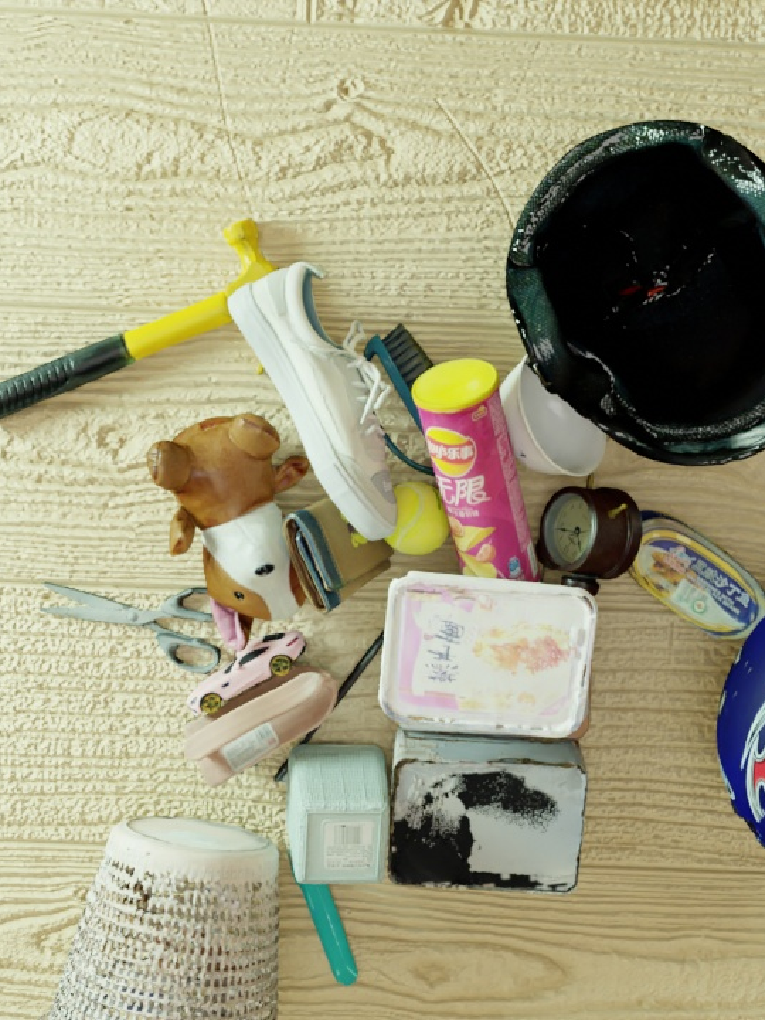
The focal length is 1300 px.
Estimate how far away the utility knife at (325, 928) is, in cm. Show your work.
Edges: (313, 884), (350, 984)
True span parallel to the image plane ≈ 10.2 cm
Span in the image = √((350 − 313)² + (984 − 884)²) = 107 px
Depth = focal length × true span / span in the image = 1300 × 10.2 / 107 = 123.9 cm
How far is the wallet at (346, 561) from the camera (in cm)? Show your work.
Edges: (287, 515), (349, 597)
True span parallel to the image plane ≈ 9.0 cm
Span in the image = √((349 − 287)² + (597 − 515)²) = 103 px
Depth = focal length × true span / span in the image = 1300 × 9.0 / 103 = 113.6 cm
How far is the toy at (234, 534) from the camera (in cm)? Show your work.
Edges: (244, 413), (244, 636)
True span parallel to the image plane ≈ 19.4 cm
Span in the image = 636 − 413 = 223 px
Depth = focal length × true span / span in the image = 1300 × 19.4 / 223 = 113.1 cm
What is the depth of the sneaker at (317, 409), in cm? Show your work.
Edges: (259, 279), (393, 532)
True span parallel to the image plane ≈ 24.0 cm
Span in the image = √((393 − 259)² + (532 − 279)²) = 286 px
Depth = focal length × true span / span in the image = 1300 × 24.0 / 286 = 109.1 cm
